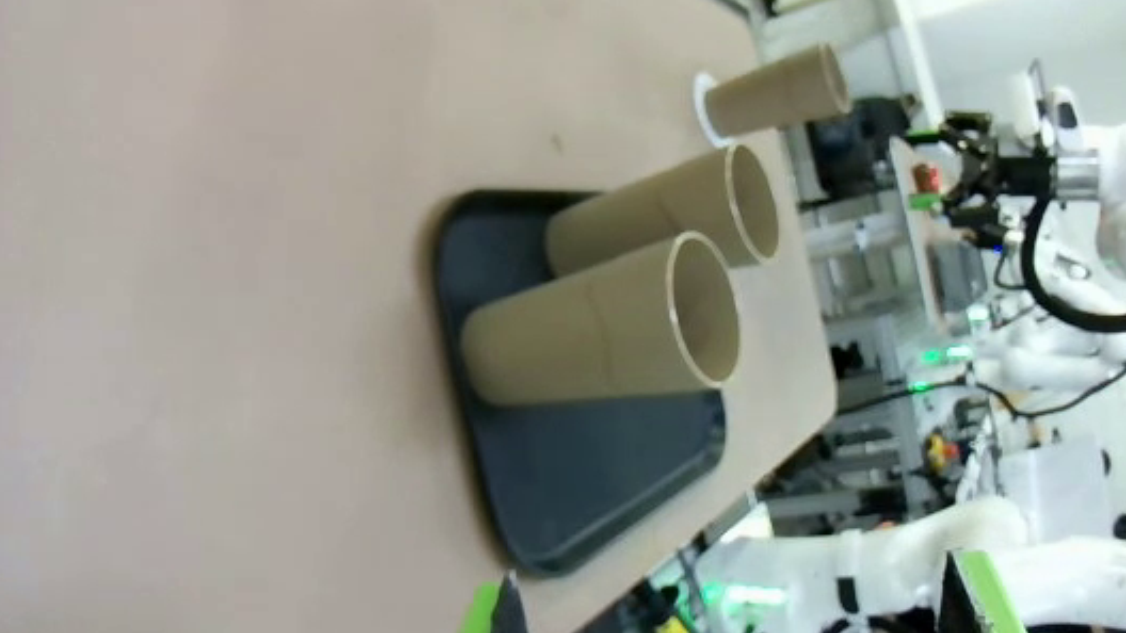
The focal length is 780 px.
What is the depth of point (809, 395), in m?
1.004
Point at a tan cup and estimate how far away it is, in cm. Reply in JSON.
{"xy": [642, 322], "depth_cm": 39.1}
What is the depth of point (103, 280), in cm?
27.4
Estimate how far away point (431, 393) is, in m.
0.445
